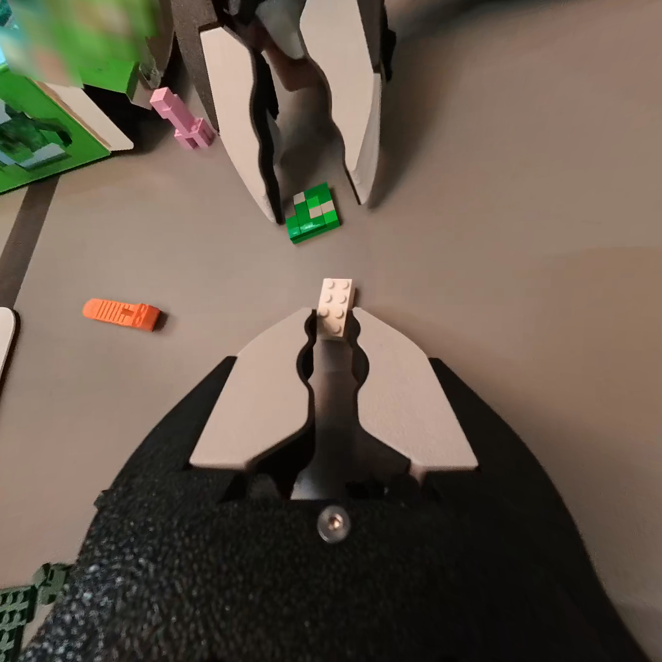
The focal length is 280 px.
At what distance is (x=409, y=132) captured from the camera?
0.179 meters

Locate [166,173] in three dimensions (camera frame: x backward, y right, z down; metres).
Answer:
(-0.239, -0.142, -0.136)

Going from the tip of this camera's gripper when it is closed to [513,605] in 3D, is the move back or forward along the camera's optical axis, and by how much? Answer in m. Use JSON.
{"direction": "back", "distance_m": 0.103}

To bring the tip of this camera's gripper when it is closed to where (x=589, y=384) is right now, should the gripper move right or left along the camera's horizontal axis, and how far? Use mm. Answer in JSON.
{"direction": "right", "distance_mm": 105}

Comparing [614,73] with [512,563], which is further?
[614,73]

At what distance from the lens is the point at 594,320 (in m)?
0.119

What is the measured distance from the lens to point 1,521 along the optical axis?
0.570 ft

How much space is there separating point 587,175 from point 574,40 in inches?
3.92

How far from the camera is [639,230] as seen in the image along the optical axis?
0.410ft

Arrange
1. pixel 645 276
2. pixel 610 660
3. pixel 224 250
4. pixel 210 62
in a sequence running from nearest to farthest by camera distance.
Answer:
pixel 610 660 < pixel 645 276 < pixel 210 62 < pixel 224 250

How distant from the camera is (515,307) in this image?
130 mm

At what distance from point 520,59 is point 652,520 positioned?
0.808 feet

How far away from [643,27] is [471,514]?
0.272 m

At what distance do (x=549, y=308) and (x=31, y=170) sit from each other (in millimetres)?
460

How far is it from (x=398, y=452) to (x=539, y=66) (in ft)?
0.787

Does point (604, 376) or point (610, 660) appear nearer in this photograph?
point (610, 660)

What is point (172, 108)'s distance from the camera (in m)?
0.209

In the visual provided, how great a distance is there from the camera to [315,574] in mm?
43

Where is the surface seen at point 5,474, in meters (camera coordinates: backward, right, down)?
(-0.185, -0.217, 0.095)

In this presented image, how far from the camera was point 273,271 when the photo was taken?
0.176 meters

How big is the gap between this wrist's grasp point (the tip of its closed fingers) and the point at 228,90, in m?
0.129

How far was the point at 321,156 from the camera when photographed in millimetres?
195

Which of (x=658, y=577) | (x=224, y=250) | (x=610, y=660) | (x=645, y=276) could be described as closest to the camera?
(x=610, y=660)

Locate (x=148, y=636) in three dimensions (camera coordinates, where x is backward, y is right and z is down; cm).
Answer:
(-3.8, -2.5, 4.2)

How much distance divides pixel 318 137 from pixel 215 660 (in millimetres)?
246

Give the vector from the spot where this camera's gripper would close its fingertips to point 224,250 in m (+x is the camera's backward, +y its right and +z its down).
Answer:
(-0.049, -0.074, -0.047)
